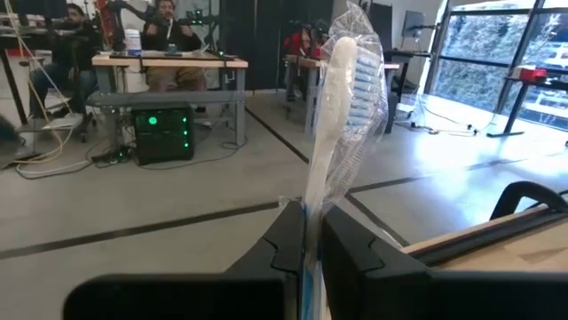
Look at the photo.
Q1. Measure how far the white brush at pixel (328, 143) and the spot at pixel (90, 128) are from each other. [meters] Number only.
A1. 3.87

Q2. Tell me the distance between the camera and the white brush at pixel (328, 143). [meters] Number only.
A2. 0.10

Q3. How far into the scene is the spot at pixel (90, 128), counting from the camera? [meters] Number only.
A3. 3.23

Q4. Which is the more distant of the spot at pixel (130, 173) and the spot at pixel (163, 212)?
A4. spot at pixel (130, 173)

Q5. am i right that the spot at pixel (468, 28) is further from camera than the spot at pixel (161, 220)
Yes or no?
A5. yes

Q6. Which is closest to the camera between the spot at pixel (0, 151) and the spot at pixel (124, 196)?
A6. spot at pixel (124, 196)

